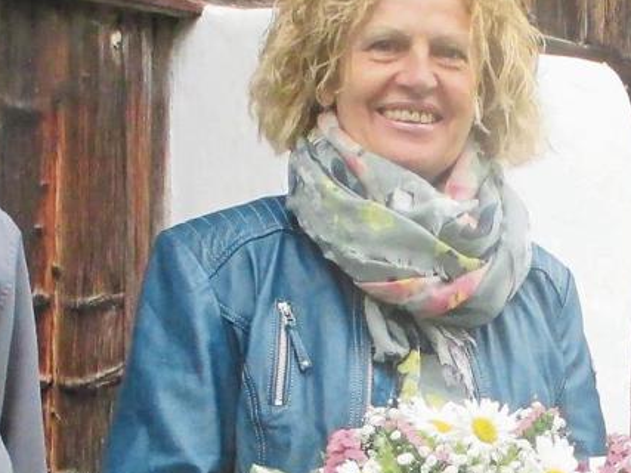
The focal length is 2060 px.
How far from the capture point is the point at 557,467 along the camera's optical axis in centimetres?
225

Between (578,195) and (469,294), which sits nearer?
(469,294)

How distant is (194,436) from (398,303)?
0.35 meters

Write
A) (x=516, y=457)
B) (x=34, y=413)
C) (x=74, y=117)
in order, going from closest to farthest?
(x=516, y=457) → (x=34, y=413) → (x=74, y=117)

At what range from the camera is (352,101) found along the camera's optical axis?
113 inches

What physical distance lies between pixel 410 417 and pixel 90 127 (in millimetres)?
1636

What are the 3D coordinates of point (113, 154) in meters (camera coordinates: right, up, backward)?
(-0.37, 0.15, -3.85)

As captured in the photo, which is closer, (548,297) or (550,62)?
(548,297)

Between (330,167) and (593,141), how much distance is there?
141 centimetres

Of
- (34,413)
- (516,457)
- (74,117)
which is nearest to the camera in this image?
(516,457)

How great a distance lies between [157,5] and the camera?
153 inches

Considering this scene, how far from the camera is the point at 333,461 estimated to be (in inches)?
91.6

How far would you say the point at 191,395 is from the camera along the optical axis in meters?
2.62

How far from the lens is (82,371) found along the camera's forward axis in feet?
12.3

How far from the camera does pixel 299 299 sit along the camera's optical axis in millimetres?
2753

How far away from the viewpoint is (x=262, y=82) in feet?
9.86

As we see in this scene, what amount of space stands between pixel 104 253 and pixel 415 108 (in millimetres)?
1098

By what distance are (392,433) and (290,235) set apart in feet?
1.86

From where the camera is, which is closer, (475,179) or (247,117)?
(475,179)

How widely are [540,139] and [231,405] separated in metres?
0.73

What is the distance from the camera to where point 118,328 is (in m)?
3.83

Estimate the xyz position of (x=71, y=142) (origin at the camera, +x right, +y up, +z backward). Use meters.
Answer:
(-0.44, 0.17, -3.78)

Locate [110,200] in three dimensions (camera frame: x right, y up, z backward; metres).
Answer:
(-0.38, 0.07, -3.83)
